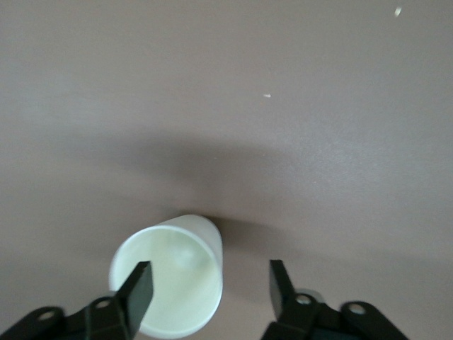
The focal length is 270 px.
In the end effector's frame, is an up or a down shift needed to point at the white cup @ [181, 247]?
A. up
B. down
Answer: B
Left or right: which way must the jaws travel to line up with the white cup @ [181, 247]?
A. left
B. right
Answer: A
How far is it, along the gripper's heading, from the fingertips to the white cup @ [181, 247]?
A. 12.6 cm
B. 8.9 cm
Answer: B
